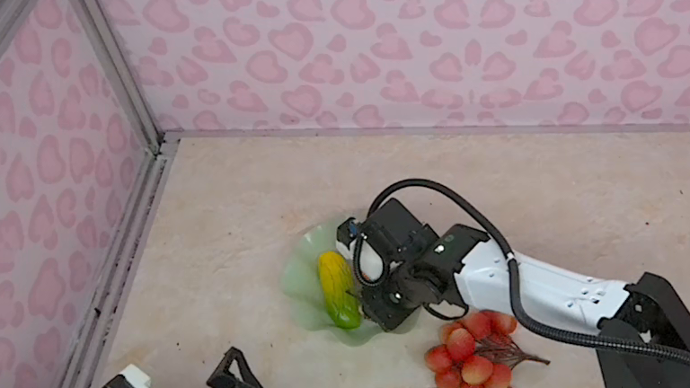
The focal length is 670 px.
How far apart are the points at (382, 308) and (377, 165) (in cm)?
38.8
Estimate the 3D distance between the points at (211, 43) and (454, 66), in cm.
40.9
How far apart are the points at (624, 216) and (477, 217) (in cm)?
45.5
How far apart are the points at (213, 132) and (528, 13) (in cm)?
62.6
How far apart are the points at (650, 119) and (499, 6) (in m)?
0.379
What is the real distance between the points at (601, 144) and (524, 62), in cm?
21.2
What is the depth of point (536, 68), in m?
1.170
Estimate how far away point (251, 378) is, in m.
0.717
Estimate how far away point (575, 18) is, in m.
1.098
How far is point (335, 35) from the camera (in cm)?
111.3
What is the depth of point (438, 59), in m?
1.153
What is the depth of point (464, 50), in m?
1.140
